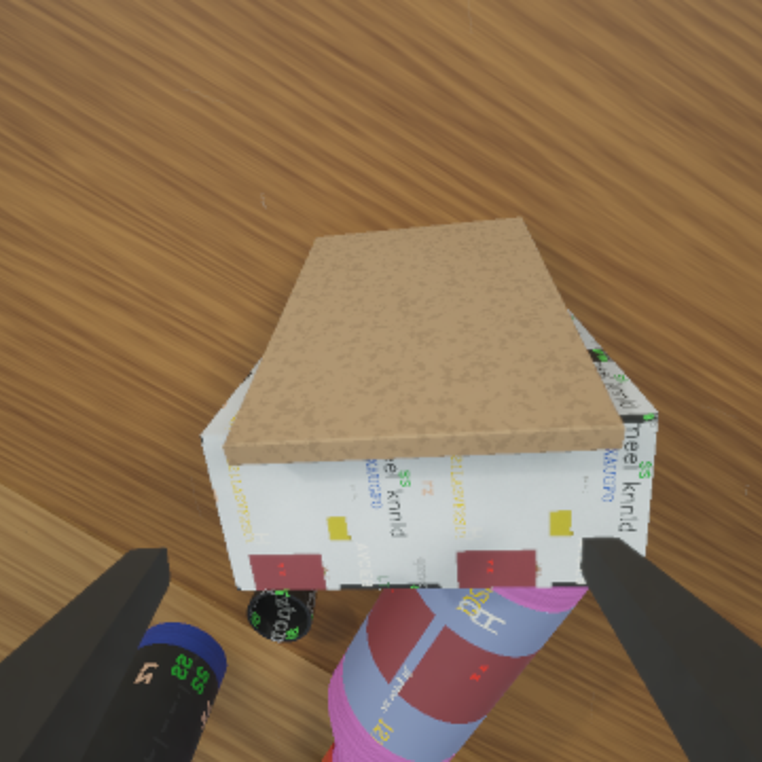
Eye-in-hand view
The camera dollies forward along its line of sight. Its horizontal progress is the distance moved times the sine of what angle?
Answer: 23 deg.
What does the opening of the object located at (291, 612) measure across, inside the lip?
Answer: 3.0 centimeters.
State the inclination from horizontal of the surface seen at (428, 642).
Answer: 32 deg.
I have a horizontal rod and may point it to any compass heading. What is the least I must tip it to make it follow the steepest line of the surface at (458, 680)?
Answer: 1 deg.
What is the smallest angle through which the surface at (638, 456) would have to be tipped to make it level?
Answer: 0 deg.
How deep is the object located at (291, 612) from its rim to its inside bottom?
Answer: 1.7 centimeters.
